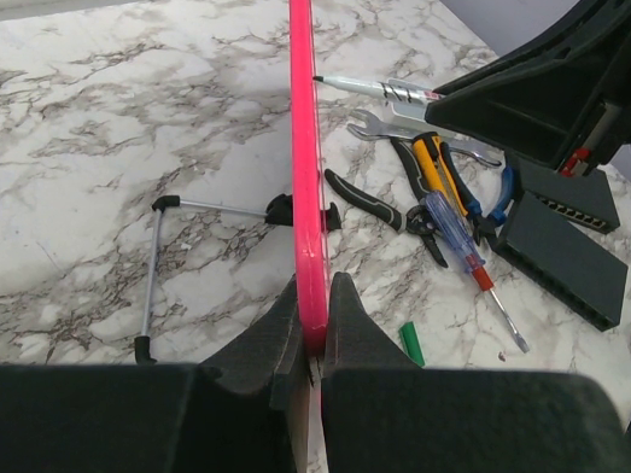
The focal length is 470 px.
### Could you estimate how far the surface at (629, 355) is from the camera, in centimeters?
About 51.8 cm.

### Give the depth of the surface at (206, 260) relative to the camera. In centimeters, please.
About 41.5 cm.

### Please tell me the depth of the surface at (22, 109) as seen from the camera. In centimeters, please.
About 43.3 cm.

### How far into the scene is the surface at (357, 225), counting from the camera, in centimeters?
About 48.9 cm.

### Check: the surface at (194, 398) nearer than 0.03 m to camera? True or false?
False.

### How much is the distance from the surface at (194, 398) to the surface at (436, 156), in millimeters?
About 549 mm.

